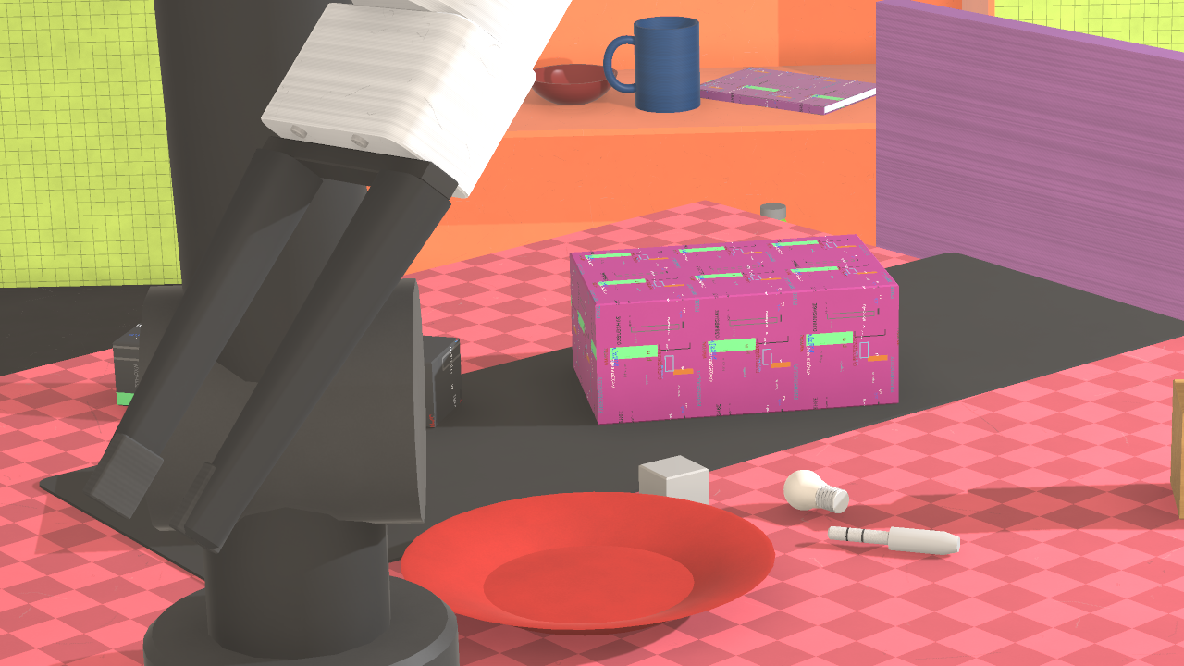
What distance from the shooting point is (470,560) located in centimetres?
147.6

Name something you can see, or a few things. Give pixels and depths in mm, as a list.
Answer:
- bulb (813, 493): 1537 mm
- box (733, 328): 1670 mm

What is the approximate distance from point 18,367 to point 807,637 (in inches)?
126.97

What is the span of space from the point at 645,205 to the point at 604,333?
218.8 cm

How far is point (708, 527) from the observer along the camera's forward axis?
149.5 cm

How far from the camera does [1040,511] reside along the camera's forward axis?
1.540 meters

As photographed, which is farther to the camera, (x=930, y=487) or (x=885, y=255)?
(x=885, y=255)

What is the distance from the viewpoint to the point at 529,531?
1.507 meters

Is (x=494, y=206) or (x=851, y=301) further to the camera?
(x=494, y=206)

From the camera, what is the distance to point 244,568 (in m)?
1.297

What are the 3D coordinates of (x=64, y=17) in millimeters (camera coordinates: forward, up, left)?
(4752, 471, 787)

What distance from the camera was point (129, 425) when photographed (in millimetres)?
900

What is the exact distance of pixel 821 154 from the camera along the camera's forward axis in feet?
12.533

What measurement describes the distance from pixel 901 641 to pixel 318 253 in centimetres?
33.1

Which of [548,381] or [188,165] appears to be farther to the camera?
[548,381]

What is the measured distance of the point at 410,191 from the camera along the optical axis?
0.860 metres

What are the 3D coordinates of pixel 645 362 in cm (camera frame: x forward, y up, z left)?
(166.8, -1.5, -2.8)

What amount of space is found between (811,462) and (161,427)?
751 mm
